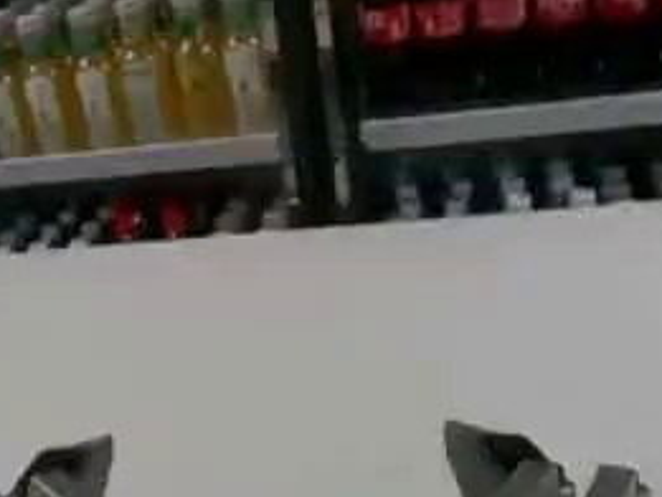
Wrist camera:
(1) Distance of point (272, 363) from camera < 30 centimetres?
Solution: no
